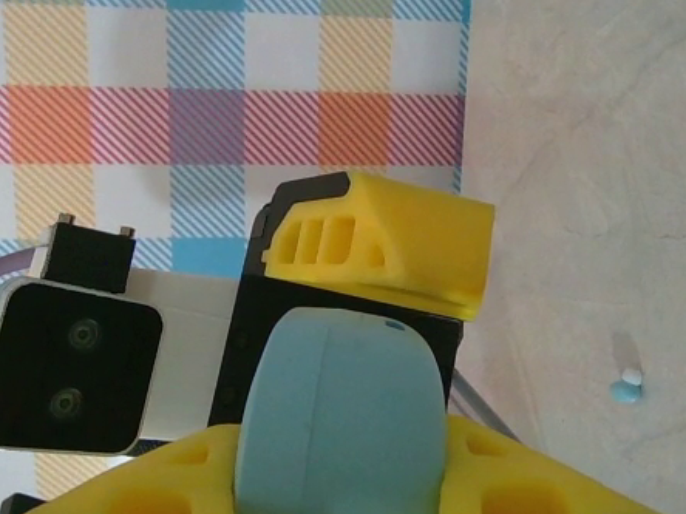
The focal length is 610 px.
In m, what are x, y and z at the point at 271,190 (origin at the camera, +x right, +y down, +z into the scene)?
(-0.087, -0.081, 0.731)

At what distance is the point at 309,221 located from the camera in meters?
0.15

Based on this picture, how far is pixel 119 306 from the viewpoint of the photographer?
160 mm

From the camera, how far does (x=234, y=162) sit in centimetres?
71.5

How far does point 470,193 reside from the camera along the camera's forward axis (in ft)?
2.25

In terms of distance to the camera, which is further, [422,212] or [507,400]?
[507,400]

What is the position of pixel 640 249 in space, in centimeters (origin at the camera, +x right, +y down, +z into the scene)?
(19.8, -0.5, 40.9)

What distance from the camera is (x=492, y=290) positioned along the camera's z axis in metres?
0.64

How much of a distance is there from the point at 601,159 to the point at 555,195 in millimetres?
68

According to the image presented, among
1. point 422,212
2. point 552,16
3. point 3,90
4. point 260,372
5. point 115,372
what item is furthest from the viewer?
point 3,90

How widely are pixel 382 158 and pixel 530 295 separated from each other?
0.27 metres

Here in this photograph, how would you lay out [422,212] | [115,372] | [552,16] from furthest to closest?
1. [552,16]
2. [115,372]
3. [422,212]

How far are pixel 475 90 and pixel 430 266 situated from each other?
23.13 inches

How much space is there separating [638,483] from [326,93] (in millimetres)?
509

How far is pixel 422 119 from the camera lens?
0.75 m

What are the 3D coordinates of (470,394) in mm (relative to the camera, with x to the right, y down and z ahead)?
(144, 155, 697)

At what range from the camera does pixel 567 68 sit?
0.49 m

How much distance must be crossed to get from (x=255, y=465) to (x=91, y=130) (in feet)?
2.25

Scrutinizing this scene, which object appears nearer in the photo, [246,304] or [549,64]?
[246,304]

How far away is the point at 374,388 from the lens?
79 mm

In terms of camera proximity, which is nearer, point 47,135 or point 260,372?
point 260,372

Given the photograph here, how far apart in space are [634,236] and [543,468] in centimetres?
38.4

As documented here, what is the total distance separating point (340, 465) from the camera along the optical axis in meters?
0.07
